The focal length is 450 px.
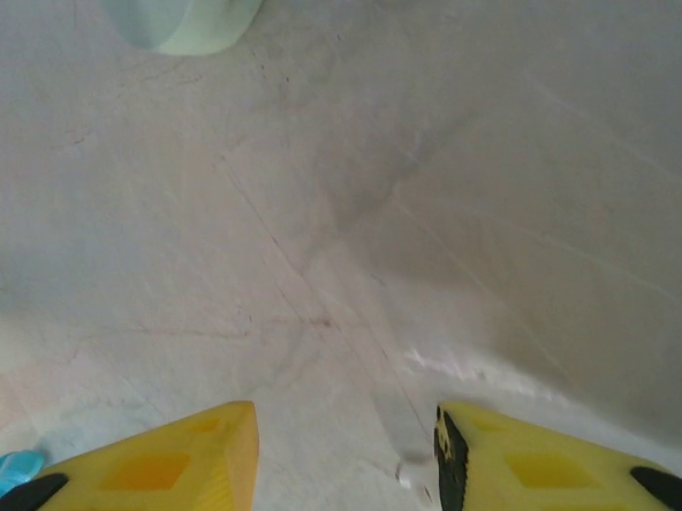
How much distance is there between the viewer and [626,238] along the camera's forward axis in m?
0.08

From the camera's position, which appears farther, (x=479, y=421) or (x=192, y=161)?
(x=192, y=161)

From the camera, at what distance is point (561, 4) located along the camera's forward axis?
0.259 ft

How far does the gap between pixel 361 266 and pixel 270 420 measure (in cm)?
7.5

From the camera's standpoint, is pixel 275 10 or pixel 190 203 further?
pixel 190 203

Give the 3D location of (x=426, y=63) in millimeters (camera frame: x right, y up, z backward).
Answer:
(18, 40, -94)

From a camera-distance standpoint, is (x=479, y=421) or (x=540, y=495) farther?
(x=479, y=421)

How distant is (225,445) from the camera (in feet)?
0.23

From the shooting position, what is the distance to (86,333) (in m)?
0.22

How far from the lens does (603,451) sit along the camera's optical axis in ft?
0.22

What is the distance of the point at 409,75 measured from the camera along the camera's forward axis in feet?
0.32

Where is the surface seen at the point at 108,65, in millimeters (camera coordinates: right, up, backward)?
(-79, 65, -152)

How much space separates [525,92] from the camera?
0.09 metres

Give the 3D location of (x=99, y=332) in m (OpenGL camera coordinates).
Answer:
(-0.114, -0.036, -0.212)

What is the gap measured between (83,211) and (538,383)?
183mm

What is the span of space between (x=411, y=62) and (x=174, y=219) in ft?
0.32

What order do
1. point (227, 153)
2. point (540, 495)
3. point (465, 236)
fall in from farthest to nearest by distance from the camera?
point (227, 153) > point (465, 236) > point (540, 495)

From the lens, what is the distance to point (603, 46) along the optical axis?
0.08m

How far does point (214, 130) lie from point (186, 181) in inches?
0.90

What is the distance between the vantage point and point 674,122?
2.96 inches

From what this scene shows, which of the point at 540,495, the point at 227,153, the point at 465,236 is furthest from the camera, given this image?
the point at 227,153

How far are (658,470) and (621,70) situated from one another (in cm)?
6.3
